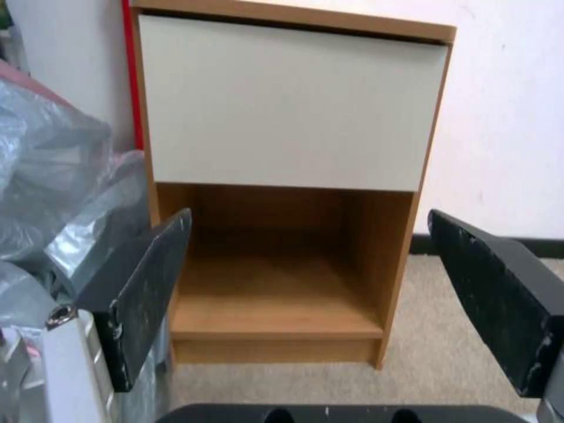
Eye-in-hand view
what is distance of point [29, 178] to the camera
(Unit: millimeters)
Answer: Point [29, 178] sits about 348 mm away.
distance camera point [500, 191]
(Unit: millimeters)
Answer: Roughly 824 mm.
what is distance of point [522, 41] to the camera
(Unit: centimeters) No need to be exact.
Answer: That's 69 cm.
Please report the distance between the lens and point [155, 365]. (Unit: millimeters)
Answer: Close to 425 mm.
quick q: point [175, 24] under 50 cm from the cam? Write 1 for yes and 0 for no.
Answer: 1
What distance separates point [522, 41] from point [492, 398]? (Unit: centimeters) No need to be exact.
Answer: Just about 63 cm.
